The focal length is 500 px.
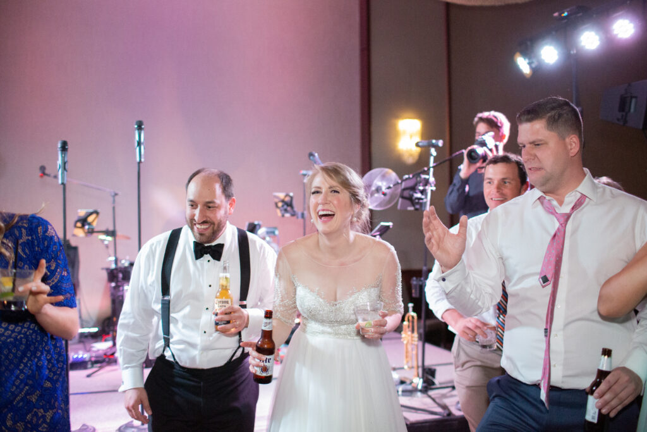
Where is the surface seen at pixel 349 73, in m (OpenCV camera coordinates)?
(0.42, -2.27, 7.96)

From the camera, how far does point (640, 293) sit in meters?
1.83

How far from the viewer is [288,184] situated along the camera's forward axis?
7.82m

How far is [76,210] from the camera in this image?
278 inches

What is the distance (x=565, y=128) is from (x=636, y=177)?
357cm

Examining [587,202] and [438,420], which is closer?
[587,202]

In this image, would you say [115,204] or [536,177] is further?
[115,204]

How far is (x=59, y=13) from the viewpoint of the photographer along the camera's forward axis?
6.99m

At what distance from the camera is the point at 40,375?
6.13 ft

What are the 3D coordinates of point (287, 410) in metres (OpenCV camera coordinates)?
(-0.16, 0.85, 2.18)

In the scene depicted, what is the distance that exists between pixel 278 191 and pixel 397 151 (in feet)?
6.37

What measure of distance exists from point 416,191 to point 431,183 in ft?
0.52

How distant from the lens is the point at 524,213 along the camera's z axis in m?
2.28

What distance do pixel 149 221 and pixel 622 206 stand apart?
642cm

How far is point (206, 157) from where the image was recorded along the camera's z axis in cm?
749

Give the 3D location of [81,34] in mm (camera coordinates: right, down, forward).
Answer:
(-3434, -2570, 7074)

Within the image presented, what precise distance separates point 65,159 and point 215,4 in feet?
13.3

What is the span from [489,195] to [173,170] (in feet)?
17.6

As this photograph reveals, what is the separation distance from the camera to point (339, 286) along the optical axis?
92.2 inches

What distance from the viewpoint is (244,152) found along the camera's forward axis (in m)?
7.66

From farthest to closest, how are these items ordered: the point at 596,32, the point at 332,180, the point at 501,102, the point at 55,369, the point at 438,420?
the point at 501,102 > the point at 596,32 > the point at 438,420 > the point at 332,180 > the point at 55,369

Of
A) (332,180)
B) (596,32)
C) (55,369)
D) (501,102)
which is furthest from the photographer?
(501,102)

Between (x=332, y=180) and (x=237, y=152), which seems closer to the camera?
(x=332, y=180)
